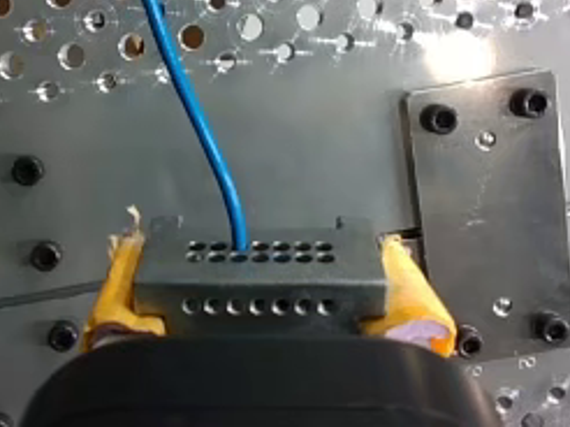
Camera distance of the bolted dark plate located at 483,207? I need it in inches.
9.5 in

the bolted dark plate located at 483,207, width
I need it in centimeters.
5.2 cm

